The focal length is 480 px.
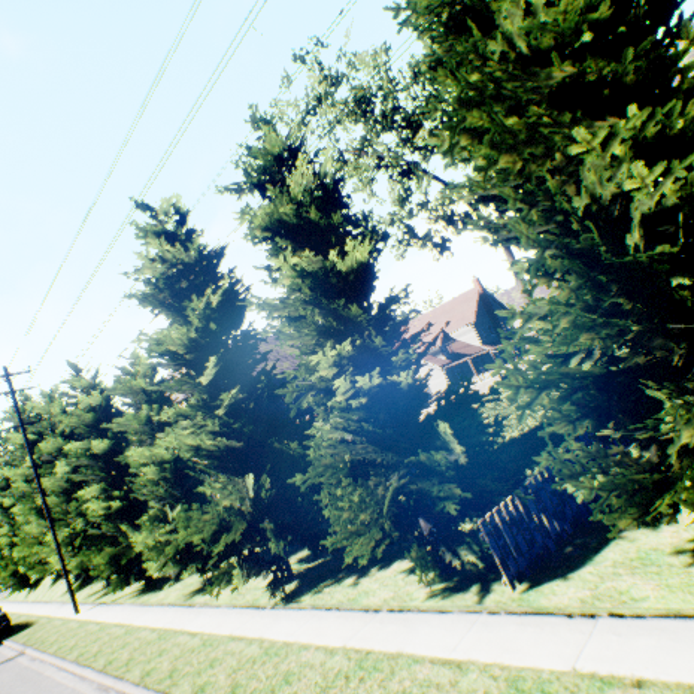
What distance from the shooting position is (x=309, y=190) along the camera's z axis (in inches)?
394

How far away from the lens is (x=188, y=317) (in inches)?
550

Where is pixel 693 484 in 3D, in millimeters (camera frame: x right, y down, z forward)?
(3835, 1538, 5605)

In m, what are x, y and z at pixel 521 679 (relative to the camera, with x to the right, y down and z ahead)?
(2.04, 3.94, 5.77)

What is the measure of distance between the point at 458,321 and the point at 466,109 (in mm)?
53901

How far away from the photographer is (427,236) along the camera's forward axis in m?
28.8

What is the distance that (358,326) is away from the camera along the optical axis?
32.2 ft

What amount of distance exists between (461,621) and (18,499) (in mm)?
39913

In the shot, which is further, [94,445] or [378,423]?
[94,445]

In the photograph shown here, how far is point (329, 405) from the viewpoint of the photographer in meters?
9.35

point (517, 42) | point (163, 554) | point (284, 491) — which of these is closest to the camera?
point (517, 42)

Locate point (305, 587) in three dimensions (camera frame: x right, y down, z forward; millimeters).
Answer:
(-1147, 6348, 12498)

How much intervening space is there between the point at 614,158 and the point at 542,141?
102cm

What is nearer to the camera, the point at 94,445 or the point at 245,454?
the point at 245,454

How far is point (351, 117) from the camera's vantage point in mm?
24656

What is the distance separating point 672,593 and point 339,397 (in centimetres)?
577

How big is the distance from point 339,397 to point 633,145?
6.09 m

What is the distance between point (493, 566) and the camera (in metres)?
9.01

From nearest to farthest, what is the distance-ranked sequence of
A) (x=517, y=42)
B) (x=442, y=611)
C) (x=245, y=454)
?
(x=517, y=42) → (x=442, y=611) → (x=245, y=454)

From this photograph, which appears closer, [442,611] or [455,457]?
[442,611]

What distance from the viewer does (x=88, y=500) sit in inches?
809

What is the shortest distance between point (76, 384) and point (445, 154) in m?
20.3

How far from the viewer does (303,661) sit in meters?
8.19
